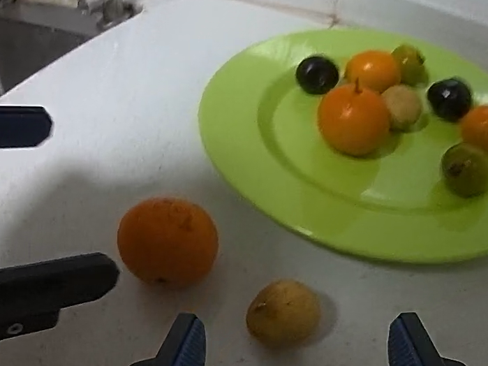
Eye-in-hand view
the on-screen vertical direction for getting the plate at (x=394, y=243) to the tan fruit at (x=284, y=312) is down
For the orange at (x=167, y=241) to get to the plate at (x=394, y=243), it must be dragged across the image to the right.
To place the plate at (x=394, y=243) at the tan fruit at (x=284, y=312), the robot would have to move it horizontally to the left in the image.
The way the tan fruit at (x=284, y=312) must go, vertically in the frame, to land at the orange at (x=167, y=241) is up.
